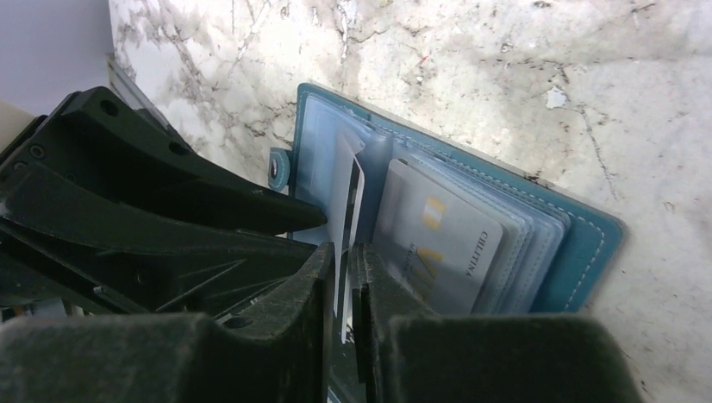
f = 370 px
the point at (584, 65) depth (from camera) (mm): 102
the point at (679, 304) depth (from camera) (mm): 95
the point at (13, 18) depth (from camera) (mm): 500
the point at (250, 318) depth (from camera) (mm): 75
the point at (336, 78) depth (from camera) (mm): 183
